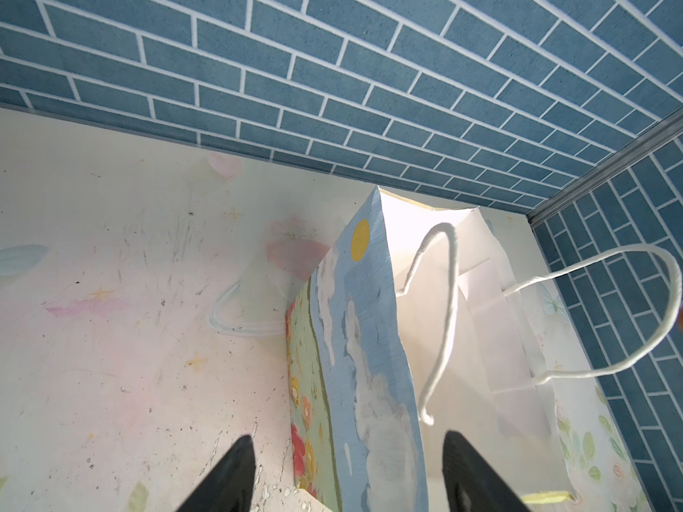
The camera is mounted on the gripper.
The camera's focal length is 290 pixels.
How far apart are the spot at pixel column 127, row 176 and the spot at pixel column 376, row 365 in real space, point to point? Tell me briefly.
~47.4 centimetres
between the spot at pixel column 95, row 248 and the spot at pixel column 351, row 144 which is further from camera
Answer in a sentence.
The spot at pixel column 351, row 144 is more distant.
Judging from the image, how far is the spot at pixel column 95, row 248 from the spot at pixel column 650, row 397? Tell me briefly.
Best guess: 105.5 centimetres.
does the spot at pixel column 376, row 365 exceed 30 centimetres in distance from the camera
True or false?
False.
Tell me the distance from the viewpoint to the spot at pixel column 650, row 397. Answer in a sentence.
Its depth is about 58.8 centimetres.
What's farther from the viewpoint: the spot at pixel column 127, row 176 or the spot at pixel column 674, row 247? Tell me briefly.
The spot at pixel column 674, row 247, by depth.
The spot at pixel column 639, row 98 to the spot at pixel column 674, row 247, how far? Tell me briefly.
About 29.9 centimetres apart.
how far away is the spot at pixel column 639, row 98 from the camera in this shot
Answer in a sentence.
It's 55.7 centimetres away.
